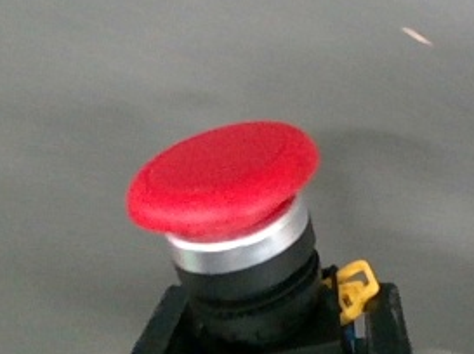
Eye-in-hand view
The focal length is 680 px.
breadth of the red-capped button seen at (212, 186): 0.040 meters
